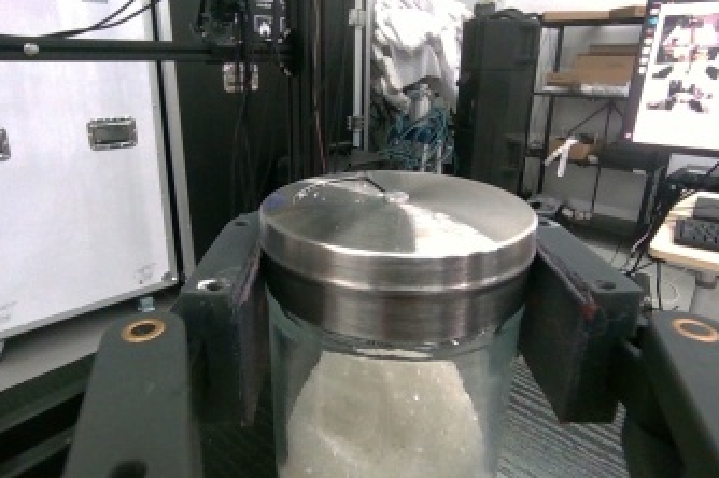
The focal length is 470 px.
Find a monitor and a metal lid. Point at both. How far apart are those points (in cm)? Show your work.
Monitor: at (713, 106), depth ≈ 107.1 cm
Metal lid: at (399, 248), depth ≈ 7.2 cm
Gap across the image ≈ 88.4 cm
Depth gap = 107.1 - 7.2 = 99.9 cm
Straight-line distance = √(gap across the image² + depth gap²) = √(88.4² + 99.9²) = 133.4 cm
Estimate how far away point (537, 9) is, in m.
2.731
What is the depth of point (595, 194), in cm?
280.0
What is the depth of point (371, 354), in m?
0.074
